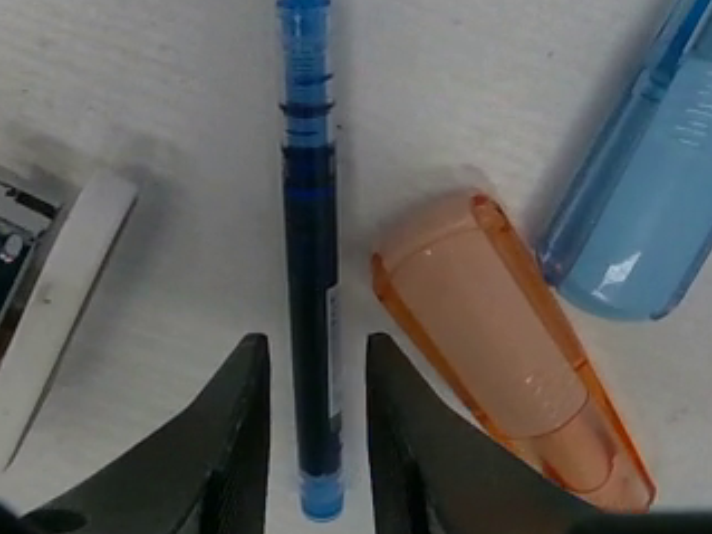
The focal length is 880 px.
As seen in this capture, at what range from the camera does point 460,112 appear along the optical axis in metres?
0.153

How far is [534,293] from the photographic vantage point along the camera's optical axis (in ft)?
0.521

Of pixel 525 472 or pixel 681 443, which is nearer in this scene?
pixel 525 472

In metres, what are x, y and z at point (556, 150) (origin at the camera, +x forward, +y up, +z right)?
(0.157, 0.021, 0.036)

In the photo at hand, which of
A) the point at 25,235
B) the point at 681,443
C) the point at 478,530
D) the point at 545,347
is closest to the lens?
the point at 478,530

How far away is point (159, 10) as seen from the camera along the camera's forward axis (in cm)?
14.3

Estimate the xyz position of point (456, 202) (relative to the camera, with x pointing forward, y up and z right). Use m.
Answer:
(0.157, 0.012, 0.018)

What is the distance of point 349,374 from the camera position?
7.10 inches

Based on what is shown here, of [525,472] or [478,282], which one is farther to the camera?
[478,282]

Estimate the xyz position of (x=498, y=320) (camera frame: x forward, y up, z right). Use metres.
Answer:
(0.160, -0.009, 0.026)

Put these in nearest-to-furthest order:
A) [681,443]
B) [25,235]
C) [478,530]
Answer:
[478,530], [25,235], [681,443]

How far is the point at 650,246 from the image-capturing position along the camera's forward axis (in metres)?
0.153

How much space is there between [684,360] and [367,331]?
6.5 cm

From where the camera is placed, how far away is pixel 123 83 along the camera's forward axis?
149 mm

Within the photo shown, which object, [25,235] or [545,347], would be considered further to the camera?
[545,347]

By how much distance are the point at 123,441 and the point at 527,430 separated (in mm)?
84

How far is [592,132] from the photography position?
0.156 meters

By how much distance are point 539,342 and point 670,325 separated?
0.032 meters

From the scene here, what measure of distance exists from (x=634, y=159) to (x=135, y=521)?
0.104 meters

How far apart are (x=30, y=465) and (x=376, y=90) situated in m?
0.112

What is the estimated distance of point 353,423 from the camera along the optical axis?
0.616 feet

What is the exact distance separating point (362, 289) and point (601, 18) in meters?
0.065

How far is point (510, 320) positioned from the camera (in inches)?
6.29
